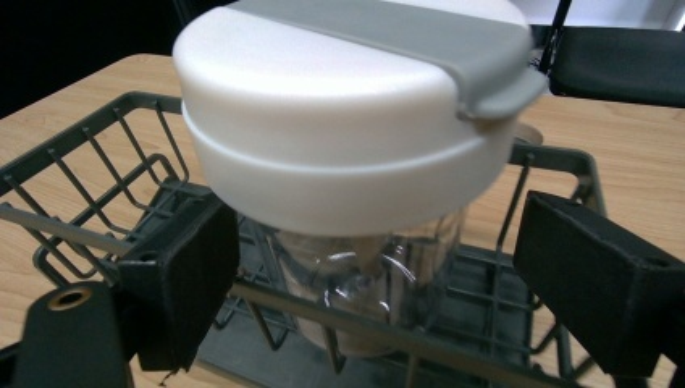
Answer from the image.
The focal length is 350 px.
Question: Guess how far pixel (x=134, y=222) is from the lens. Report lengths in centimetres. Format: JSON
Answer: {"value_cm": 26.3}

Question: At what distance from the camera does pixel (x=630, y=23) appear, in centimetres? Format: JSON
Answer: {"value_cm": 88.8}

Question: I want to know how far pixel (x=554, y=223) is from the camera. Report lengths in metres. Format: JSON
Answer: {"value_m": 0.079}

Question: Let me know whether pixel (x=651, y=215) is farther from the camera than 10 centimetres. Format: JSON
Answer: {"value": true}

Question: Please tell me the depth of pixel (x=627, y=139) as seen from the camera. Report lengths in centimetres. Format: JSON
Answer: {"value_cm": 29.8}

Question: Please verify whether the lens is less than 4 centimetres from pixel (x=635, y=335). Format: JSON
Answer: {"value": false}

